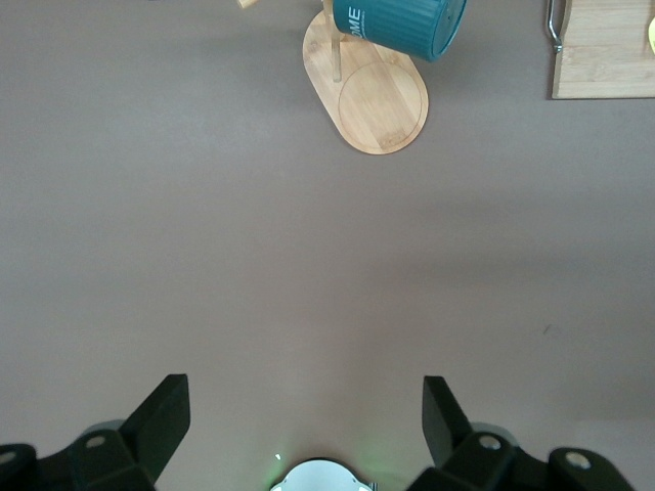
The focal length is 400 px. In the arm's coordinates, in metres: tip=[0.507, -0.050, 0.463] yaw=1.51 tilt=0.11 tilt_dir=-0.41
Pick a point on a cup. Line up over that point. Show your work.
Cup: pixel (399, 27)
Spot straight below the gripper: (335, 233)
Offset right in the image ≈ 0.065 m
Offset up in the image ≈ 0.215 m
Image right, in the arm's axes = (cos(yaw), sin(yaw)) = (cos(1.51), sin(1.51)) = (0.061, 0.998)
Image up, in the arm's axes = (-sin(yaw), cos(yaw)) = (-0.998, 0.061)
Move = offset right × image right + offset up × image up = 0.065 × (0.061, 0.998) + 0.215 × (-0.998, 0.061) = (-0.211, 0.078) m
New position = tip + move = (0.507, -0.050) + (-0.211, 0.078) = (0.296, 0.028) m
Length of the move = √((-0.211)² + 0.078²) = 0.225 m
Already lined up (within 0.02 m)? 0.225 ≥ 0.02, so no
